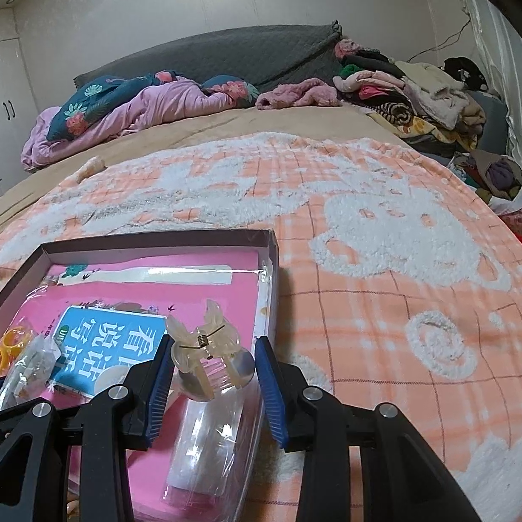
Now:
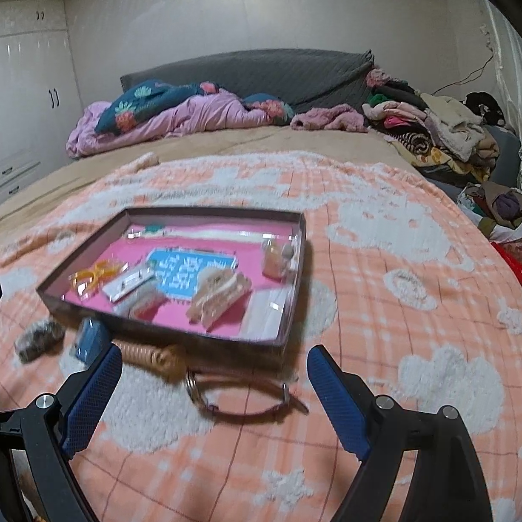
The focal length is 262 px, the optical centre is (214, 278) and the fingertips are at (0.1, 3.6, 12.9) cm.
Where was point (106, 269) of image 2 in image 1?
[13, 344]
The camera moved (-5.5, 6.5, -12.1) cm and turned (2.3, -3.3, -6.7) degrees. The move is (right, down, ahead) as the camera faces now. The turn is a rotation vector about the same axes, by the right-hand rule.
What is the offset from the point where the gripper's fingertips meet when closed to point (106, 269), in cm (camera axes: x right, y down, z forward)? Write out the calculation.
Match in image 1: (13, 344)
Lens distortion: too large to triangulate
Estimated depth ~ 33.8 cm
Right of the camera ~ -14.9 cm
Down from the camera ~ -1.3 cm
Offset = (right, down, depth) - fingertips = (-14.9, -1.3, 33.8) - (0.1, 3.6, 12.9) = (-15.0, -4.9, 20.9) cm
If I closed now, would that point be between the fingertips? no
